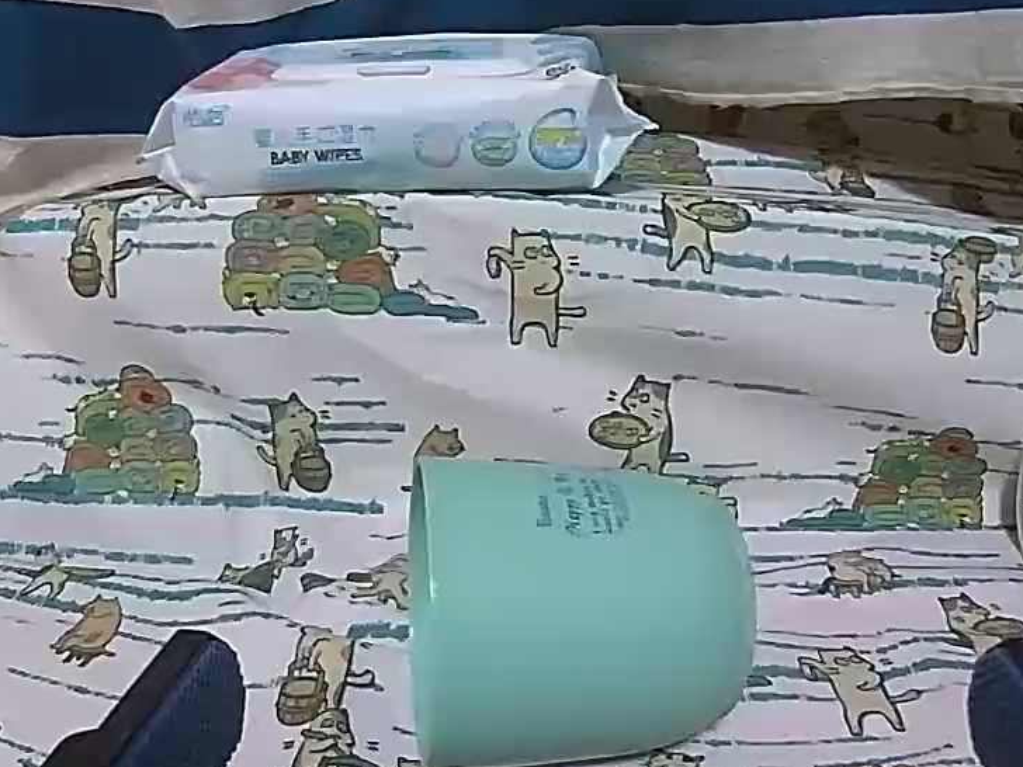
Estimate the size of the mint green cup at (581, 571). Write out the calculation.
True span ≈ 8.2 cm
Endpoints: (581, 469), (581, 760)
Span in pixels = 760 - 469 = 291 px
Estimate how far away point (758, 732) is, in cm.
26.5
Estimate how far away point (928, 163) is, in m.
0.497
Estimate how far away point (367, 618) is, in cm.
30.7
